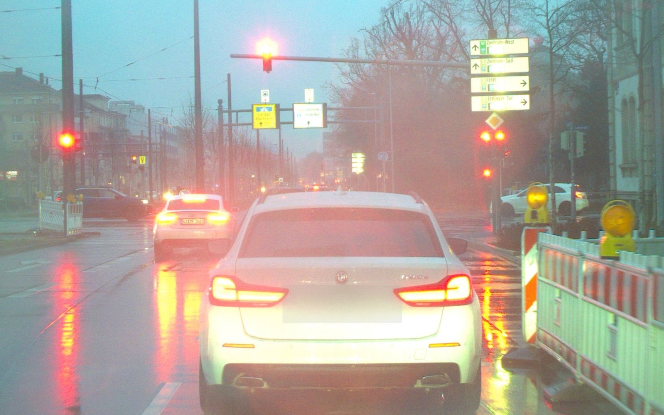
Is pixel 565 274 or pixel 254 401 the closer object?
pixel 254 401

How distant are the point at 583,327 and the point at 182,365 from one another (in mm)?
3524

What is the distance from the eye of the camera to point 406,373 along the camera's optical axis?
7977 mm

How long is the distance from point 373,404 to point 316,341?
0.48 metres

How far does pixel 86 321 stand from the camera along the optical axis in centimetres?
784

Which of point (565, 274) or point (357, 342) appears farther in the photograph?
point (565, 274)

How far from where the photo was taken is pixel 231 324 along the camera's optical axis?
805cm

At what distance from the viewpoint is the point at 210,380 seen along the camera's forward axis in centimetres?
797

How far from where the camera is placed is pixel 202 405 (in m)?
8.00

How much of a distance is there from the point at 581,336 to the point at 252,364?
3.27m

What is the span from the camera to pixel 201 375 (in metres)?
7.94

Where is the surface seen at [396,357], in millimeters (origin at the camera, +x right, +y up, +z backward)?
(371, -852, -7976)

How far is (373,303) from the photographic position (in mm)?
8011

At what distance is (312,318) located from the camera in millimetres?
7994

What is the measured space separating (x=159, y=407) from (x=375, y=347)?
1265 mm

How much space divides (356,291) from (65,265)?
5.41ft

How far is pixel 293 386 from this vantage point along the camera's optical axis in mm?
7989

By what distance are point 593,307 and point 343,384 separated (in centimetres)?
254

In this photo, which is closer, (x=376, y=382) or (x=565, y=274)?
(x=376, y=382)

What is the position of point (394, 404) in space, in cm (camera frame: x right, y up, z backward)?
(36, -112, -798)

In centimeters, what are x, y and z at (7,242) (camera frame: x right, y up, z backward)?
(-844, -91, -3639)
